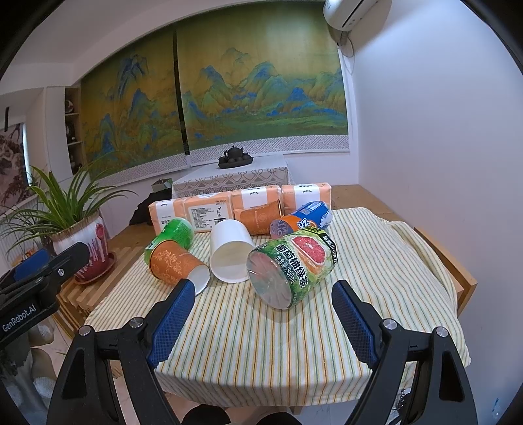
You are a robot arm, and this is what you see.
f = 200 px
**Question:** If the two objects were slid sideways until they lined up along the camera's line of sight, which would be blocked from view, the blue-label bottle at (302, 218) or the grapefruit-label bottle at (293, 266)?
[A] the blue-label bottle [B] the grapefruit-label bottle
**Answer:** [A] the blue-label bottle

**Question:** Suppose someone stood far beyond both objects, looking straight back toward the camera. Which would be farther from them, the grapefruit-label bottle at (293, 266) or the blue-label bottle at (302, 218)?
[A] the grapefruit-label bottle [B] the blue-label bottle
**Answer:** [A] the grapefruit-label bottle

